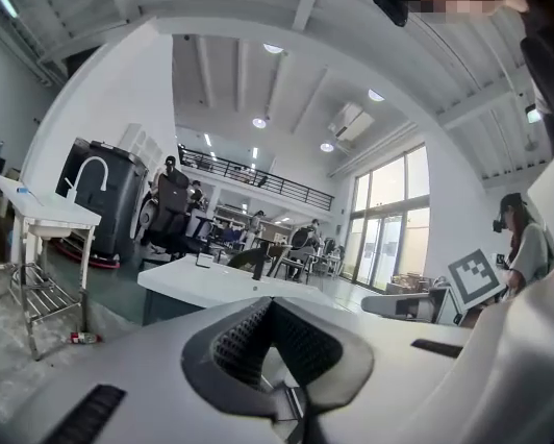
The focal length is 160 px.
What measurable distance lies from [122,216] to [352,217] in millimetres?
6742

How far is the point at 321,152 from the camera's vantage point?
7034 mm

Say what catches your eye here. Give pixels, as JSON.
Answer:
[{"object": "sink", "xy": [53, 231]}]

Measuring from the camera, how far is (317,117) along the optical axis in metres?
5.590

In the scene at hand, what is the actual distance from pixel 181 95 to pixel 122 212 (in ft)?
24.519

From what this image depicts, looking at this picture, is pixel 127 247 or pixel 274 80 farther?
pixel 274 80

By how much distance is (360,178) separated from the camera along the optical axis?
6.303m

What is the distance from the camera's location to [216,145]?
21.589 feet

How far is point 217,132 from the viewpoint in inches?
247.31

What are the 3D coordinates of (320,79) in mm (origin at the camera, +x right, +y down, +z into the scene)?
(1468, -4669, 4072)

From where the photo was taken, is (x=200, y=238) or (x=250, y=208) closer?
(x=200, y=238)

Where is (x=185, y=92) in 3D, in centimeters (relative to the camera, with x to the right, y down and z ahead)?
(-387.8, -563.7, 505.1)

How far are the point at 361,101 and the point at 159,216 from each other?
6348 millimetres

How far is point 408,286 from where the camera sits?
2.591 m

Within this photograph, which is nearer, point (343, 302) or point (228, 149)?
point (343, 302)

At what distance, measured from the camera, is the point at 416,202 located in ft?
11.458

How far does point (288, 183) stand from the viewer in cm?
704.0

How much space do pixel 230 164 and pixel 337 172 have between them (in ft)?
16.049
